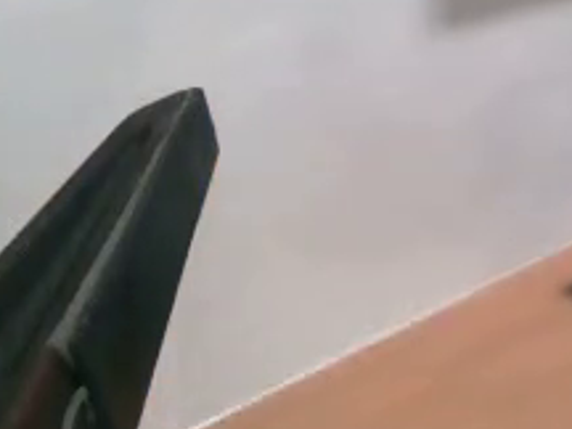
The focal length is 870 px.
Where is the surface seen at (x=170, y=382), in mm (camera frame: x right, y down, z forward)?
(-92, 142, 784)

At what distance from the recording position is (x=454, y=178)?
0.91 m

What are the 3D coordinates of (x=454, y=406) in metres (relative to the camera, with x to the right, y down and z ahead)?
(0.146, 0.167, 0.749)

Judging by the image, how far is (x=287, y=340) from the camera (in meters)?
0.86

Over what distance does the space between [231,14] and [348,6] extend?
0.11 meters

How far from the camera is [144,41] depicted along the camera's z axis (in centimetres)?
69.2

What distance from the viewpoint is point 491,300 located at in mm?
911

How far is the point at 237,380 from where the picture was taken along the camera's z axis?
0.84 meters

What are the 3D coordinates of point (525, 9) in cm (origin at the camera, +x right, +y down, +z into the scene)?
(25.6, -22.0, 89.2)

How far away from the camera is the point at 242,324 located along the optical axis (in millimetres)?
824

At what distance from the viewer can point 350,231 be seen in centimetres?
86.0

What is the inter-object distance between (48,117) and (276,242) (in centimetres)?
23.5

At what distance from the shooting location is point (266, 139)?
0.78 m

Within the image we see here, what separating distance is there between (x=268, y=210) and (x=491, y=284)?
0.31m

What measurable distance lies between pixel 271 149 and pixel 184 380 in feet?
0.71

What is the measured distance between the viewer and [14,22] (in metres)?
0.64
